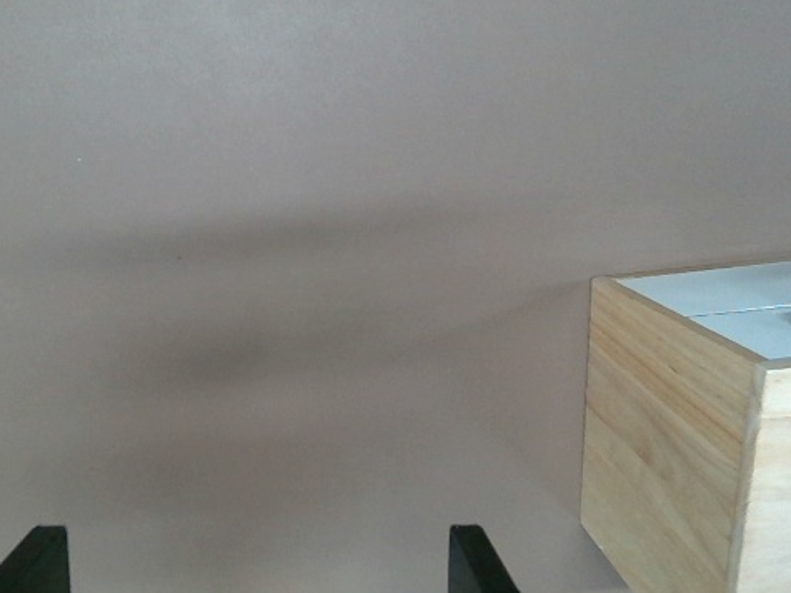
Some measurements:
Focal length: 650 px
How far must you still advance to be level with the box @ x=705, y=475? 26.6 centimetres
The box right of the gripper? Yes
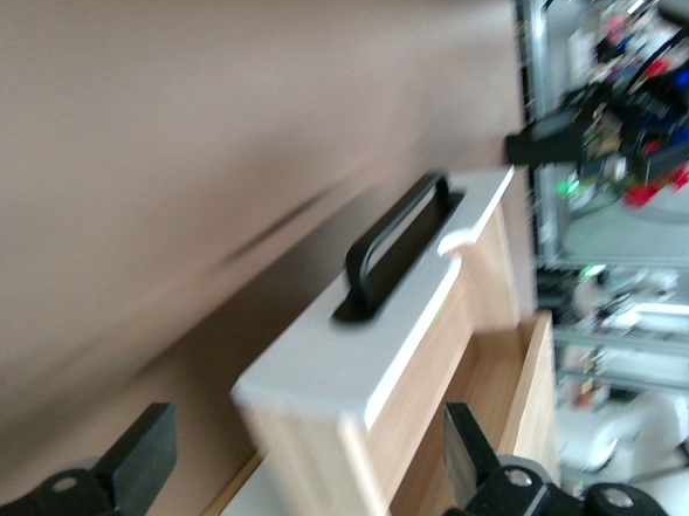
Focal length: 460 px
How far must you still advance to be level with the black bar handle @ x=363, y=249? 11.5 centimetres
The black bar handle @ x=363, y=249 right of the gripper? Yes
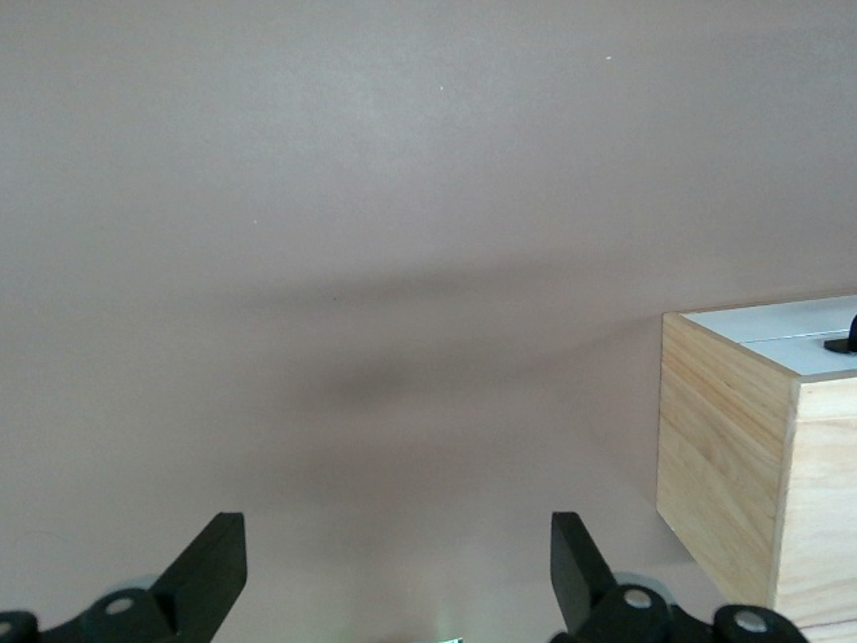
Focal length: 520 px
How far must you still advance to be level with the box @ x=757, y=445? 26.6 centimetres
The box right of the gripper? Yes
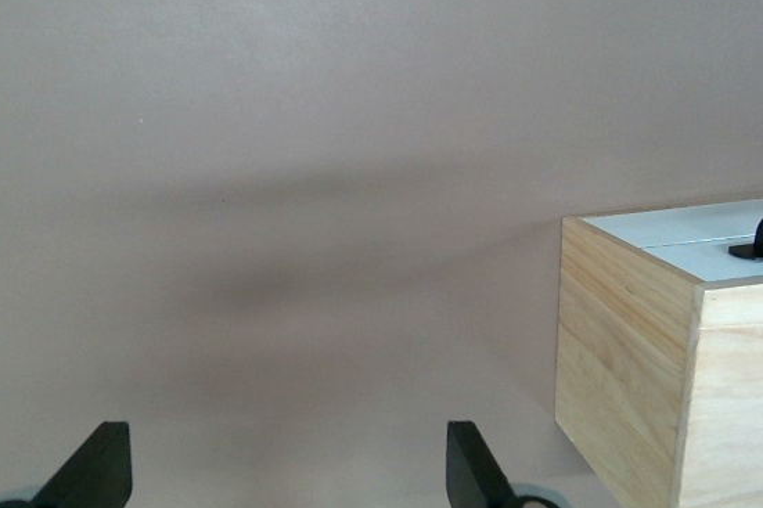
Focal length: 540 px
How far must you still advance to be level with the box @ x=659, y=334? 26.5 centimetres
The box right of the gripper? Yes
